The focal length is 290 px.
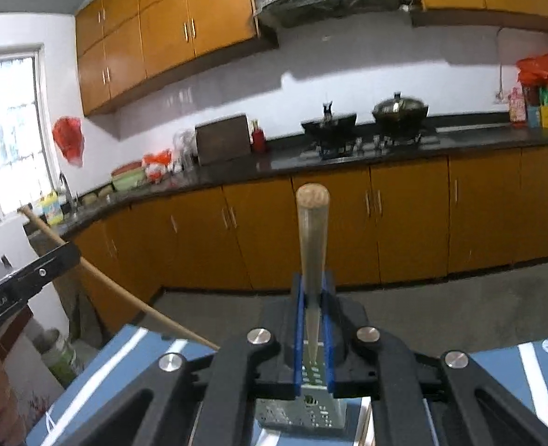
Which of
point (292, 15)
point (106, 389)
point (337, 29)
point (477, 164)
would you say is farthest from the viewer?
point (337, 29)

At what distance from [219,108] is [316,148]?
80.9 centimetres

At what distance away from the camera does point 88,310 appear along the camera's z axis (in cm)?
141.8

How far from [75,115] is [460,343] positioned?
2.936 meters

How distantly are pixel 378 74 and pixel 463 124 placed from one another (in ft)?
2.087

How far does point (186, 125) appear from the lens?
204.3 cm

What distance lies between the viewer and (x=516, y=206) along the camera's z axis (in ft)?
3.473

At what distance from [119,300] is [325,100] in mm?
1831

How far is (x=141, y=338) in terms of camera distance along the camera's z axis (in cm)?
58.7

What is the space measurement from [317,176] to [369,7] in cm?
110.0

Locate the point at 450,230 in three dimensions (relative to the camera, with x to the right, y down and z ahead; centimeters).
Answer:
(87.1, 4.6, 123.3)

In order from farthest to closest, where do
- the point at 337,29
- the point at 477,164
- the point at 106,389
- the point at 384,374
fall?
the point at 337,29
the point at 477,164
the point at 106,389
the point at 384,374

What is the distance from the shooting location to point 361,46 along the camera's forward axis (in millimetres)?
1475

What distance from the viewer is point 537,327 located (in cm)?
81.2

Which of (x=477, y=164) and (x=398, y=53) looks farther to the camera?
(x=398, y=53)

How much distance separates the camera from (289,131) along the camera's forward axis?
183.1 centimetres

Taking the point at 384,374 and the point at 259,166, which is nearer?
the point at 384,374

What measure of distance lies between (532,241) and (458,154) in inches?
28.17

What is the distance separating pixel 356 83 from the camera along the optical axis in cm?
157.8

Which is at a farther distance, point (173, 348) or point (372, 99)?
point (372, 99)

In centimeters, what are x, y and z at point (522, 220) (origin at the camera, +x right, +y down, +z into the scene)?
(127.4, 0.3, 107.0)

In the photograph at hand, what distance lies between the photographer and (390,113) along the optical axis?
1294 mm

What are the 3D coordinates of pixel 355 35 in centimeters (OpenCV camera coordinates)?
(47.1, -116.6, 145.7)
